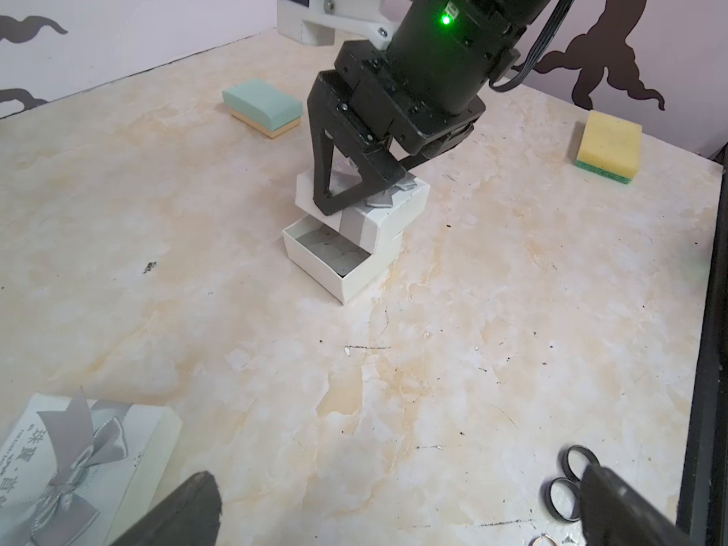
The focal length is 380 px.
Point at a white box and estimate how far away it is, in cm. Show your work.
Location: (337, 262)
Endpoints: (287, 252), (384, 270)
Span in pixels = √((384 − 287)² + (270 − 252)²) = 99 px
Actual span ≈ 8.4 cm
Distance from the camera = focal length × actual span ÷ span in pixels = 380 × 8.4 ÷ 99 = 32.2 cm
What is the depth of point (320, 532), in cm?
21.4
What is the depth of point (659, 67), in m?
0.562
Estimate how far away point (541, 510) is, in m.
0.233
